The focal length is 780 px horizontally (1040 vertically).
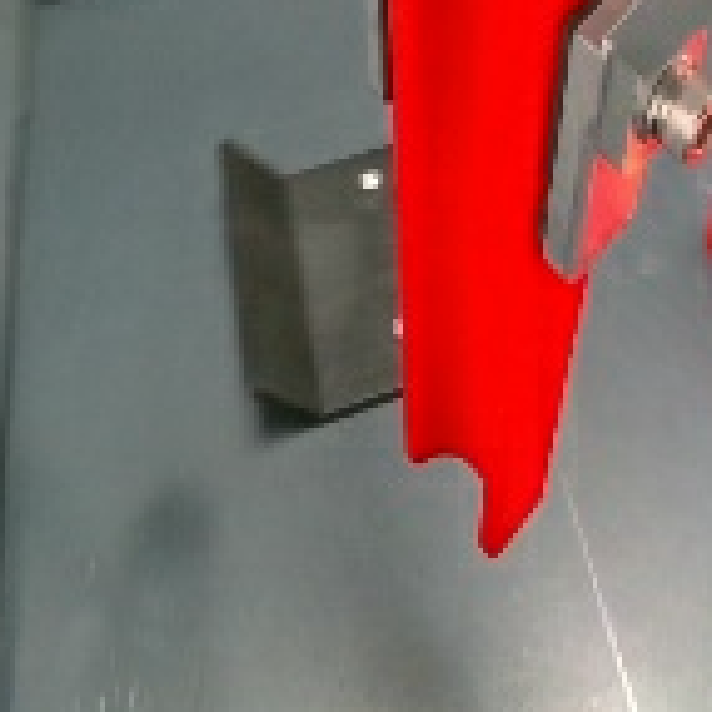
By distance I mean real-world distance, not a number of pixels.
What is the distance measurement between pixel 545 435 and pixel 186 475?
0.686 ft

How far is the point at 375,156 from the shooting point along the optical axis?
17.19 inches

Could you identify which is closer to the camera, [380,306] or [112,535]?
[112,535]

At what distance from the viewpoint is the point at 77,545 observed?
36.9 centimetres

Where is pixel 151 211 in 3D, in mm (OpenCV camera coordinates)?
(-113, -61, 450)

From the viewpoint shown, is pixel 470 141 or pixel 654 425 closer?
pixel 470 141

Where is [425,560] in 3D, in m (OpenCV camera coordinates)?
(0.031, 0.067, 0.344)

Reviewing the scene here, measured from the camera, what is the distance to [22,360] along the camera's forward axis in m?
0.42

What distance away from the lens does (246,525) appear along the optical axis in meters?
0.36

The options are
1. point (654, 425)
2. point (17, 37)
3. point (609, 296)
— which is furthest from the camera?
point (17, 37)

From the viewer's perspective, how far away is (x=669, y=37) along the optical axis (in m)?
0.11

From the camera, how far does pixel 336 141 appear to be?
457 millimetres

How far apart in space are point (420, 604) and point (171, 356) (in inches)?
6.30

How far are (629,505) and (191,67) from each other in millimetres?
332

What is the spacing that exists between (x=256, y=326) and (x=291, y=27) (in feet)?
0.67

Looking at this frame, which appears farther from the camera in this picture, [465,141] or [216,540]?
[216,540]

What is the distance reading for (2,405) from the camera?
1.302ft

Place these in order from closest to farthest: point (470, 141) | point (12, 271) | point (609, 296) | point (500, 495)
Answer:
point (470, 141) < point (500, 495) < point (609, 296) < point (12, 271)

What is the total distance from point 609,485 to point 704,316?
0.09 metres

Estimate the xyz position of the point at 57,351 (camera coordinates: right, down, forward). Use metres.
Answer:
(-0.150, -0.003, 0.416)

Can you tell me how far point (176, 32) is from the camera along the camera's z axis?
0.52 meters

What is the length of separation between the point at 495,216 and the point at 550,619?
19.3cm

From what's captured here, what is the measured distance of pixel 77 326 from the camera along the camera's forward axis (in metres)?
0.42
